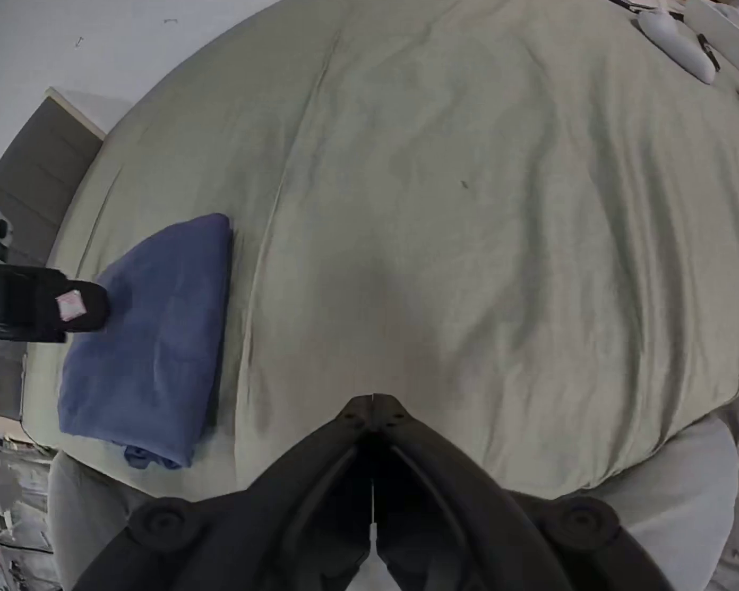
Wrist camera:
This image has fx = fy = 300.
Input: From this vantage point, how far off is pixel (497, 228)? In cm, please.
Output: 15.8
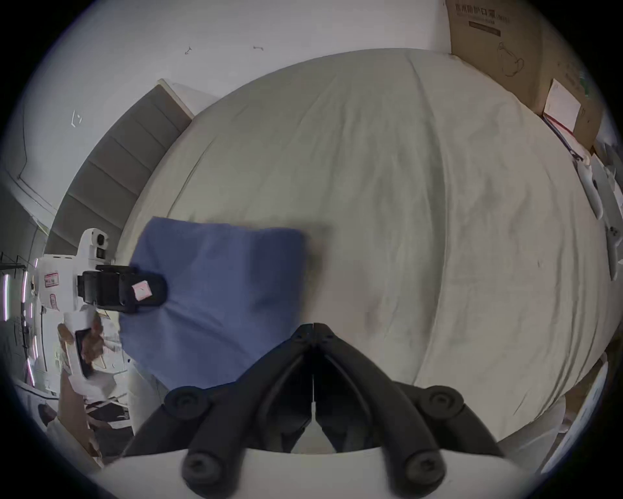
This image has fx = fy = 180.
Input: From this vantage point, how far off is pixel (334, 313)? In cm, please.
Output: 14.7
